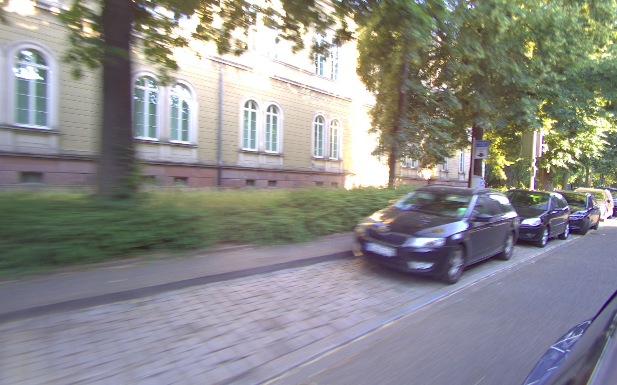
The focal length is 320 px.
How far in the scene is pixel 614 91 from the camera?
1116 centimetres

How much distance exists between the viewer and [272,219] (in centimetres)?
635

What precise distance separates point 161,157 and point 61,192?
42.1 ft

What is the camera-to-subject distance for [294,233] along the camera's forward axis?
6433 millimetres

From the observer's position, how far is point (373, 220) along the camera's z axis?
5.47 m

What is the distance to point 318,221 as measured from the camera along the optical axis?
23.0 feet

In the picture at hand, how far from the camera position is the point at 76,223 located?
14.3ft

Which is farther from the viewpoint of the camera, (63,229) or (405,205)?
(405,205)

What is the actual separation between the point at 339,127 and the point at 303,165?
16.9ft

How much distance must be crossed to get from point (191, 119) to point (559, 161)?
2446 centimetres

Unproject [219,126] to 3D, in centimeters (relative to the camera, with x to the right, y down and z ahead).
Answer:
(-506, -357, 1908)

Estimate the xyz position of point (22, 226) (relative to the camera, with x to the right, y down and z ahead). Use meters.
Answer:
(-3.44, 0.44, 3.90)

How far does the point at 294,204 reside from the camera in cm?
774

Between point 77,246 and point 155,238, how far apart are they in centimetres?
95

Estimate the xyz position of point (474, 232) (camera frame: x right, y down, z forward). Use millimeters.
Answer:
(2816, 699, 5283)

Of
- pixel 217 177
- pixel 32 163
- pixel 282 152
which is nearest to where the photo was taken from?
pixel 32 163

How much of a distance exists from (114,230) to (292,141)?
1909 cm

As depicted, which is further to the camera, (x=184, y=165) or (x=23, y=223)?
(x=184, y=165)

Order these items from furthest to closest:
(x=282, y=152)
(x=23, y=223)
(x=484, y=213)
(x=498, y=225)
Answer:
(x=282, y=152), (x=498, y=225), (x=484, y=213), (x=23, y=223)

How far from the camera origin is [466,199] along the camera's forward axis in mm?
5884

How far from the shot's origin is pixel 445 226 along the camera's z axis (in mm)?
4921

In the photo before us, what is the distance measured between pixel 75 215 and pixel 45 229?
0.37 m

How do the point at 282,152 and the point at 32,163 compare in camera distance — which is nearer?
the point at 32,163
